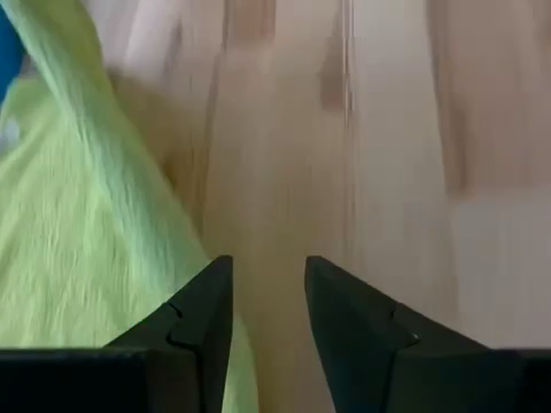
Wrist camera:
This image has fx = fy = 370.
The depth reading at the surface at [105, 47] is thirty-one centimetres.
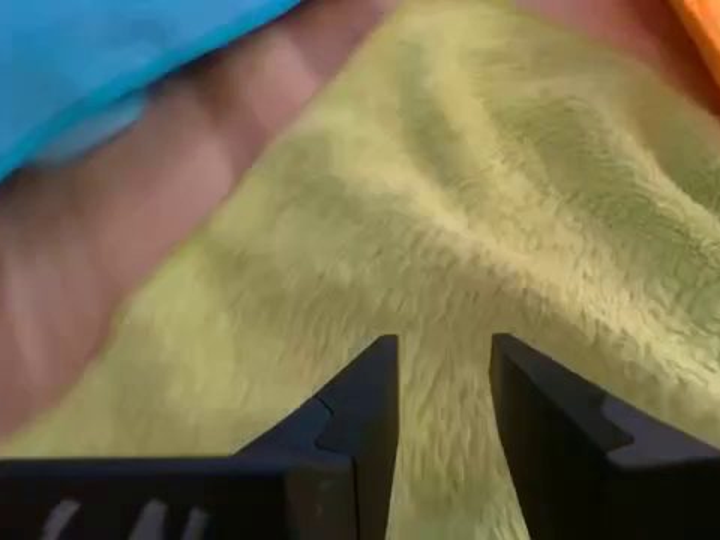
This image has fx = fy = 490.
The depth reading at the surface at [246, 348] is fifteen centimetres.
